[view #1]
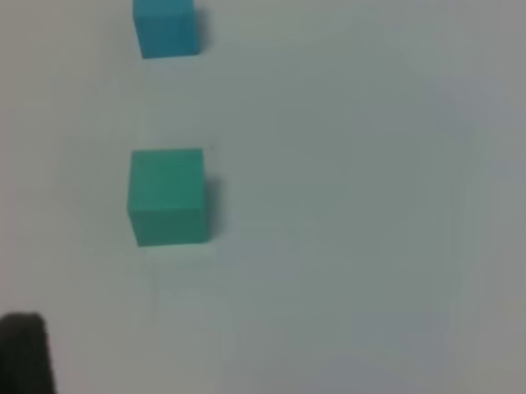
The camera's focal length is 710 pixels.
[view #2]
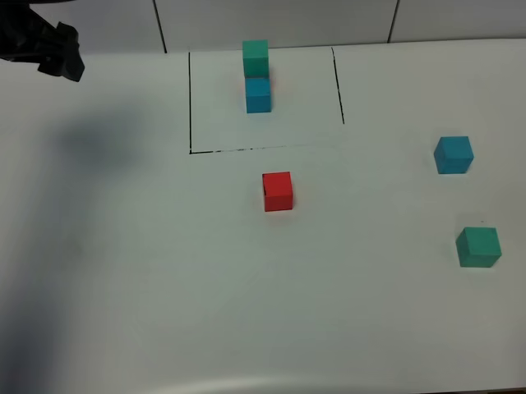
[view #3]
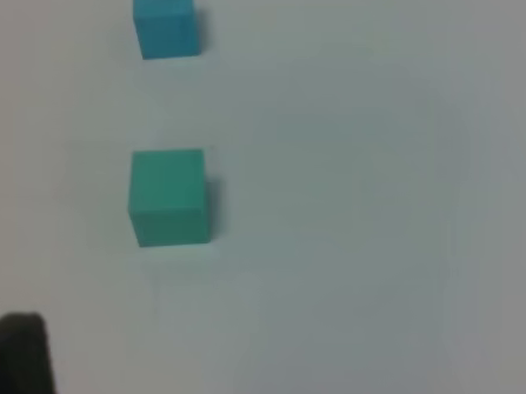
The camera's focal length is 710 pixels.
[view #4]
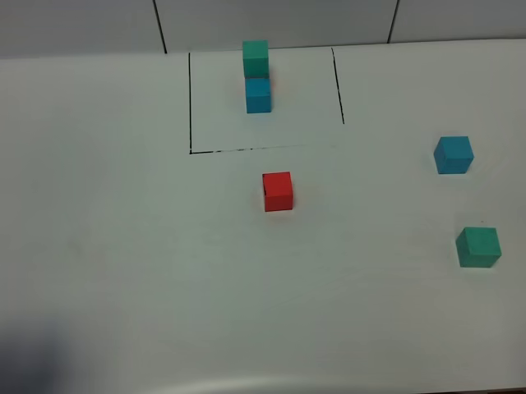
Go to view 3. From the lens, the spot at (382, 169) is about 44.9 centimetres away.
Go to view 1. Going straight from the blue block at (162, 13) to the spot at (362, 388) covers 26.7 centimetres.
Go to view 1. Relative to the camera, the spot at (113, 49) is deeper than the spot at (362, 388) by 14.6 centimetres.
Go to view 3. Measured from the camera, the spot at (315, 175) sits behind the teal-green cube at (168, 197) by 6.1 centimetres.
